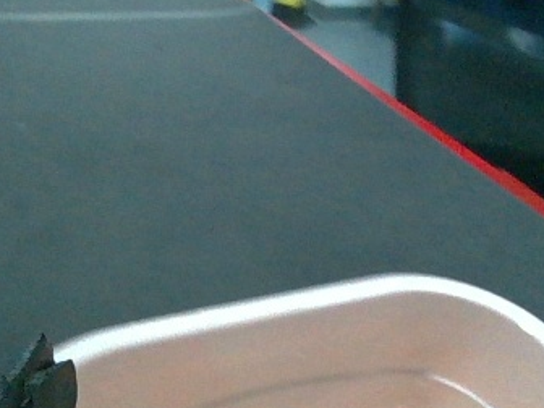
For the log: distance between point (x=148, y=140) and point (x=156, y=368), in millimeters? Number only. 551
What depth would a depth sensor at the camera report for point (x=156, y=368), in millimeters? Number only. 262
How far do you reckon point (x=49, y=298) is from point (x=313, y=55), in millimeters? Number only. 716
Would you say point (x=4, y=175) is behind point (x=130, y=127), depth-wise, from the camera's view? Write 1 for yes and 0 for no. 0
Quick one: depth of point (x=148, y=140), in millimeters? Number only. 784
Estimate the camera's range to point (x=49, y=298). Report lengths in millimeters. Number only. 514
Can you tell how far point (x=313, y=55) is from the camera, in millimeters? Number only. 1104
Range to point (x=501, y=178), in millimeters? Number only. 778
